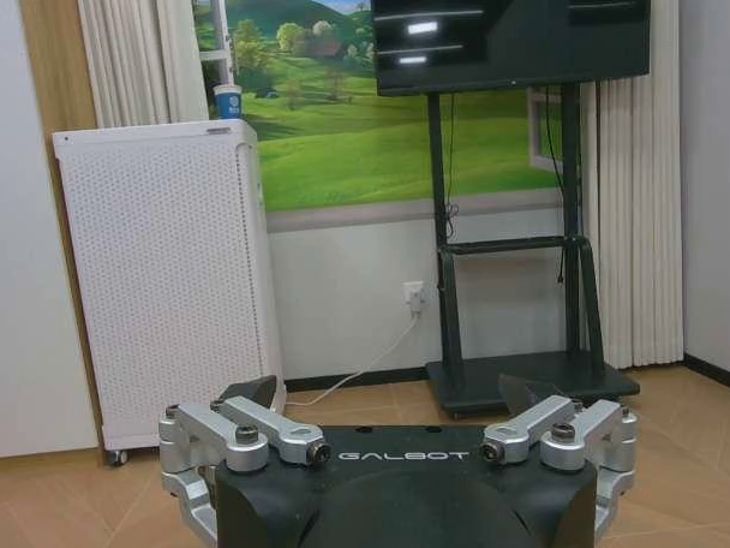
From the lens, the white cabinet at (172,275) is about 4.7 feet away.
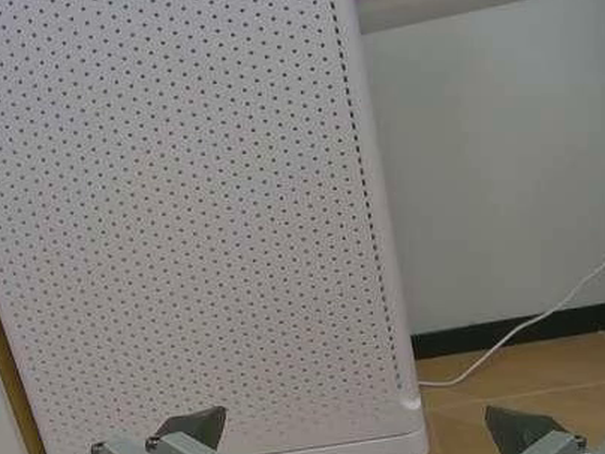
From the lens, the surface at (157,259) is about 2.5 feet away.
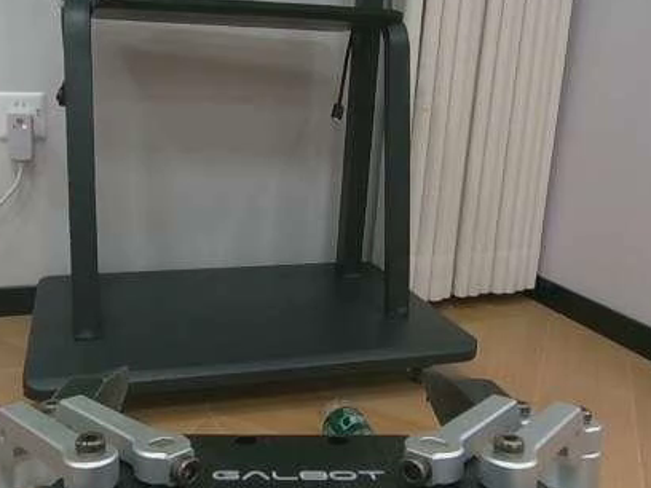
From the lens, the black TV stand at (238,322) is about 3.4 feet away.
